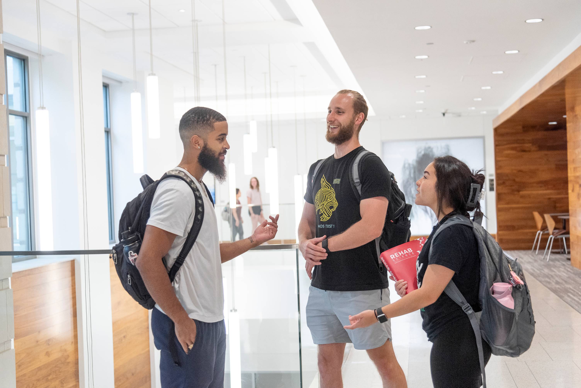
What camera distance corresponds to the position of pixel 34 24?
19.5ft

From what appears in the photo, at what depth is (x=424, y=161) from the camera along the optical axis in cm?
1444

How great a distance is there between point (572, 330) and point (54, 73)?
6.51m

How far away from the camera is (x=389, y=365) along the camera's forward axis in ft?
6.88

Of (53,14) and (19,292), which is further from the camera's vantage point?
(53,14)

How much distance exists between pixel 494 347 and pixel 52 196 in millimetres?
6058

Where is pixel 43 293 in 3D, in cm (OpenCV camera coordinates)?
(-183, 74, 379)

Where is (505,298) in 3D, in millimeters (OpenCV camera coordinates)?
(680, 329, 1607)

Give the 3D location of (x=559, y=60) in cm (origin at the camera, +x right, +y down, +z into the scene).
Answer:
(375, -186, 710)

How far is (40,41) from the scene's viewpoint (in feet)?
18.9

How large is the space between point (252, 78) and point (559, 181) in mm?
7863

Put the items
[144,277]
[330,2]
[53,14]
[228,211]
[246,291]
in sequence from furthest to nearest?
[228,211], [53,14], [330,2], [246,291], [144,277]

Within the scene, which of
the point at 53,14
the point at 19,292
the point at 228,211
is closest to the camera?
the point at 19,292

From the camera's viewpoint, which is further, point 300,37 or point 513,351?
point 300,37

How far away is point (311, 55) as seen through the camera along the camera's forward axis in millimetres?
8359

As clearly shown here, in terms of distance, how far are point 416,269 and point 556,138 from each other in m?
12.2

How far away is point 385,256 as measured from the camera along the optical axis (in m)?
1.86

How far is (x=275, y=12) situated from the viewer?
241 inches

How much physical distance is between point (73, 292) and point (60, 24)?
3882 mm

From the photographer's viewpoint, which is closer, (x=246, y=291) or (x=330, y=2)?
(x=246, y=291)

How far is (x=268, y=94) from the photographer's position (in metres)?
11.9

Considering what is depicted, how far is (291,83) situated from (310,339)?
28.0 feet

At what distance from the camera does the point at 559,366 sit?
3.88 meters
